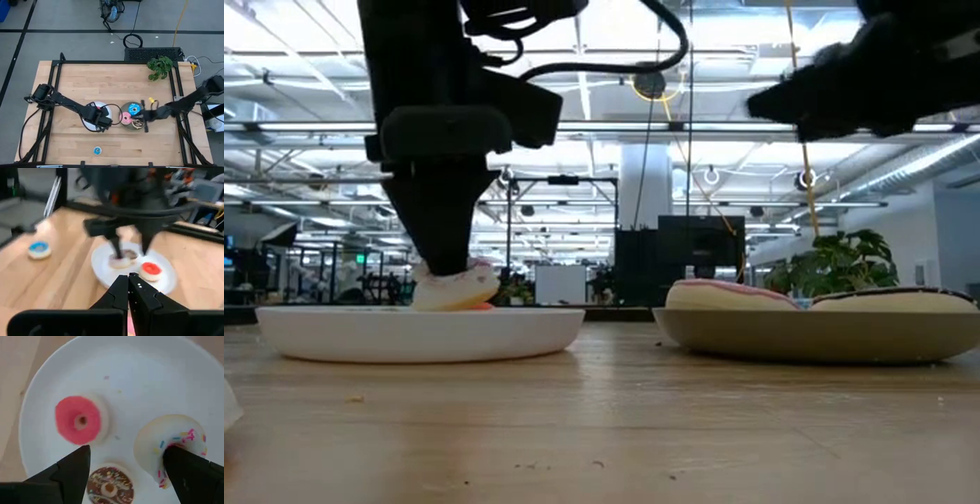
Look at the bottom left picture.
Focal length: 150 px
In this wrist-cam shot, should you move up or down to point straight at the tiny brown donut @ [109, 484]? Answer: down
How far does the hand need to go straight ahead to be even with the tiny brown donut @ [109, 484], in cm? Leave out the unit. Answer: 2.0
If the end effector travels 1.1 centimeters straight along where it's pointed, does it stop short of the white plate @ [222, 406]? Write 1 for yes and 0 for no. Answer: 1
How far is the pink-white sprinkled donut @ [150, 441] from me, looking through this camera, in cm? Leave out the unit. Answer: 11.8
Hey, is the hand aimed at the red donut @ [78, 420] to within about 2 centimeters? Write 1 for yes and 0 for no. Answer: 0
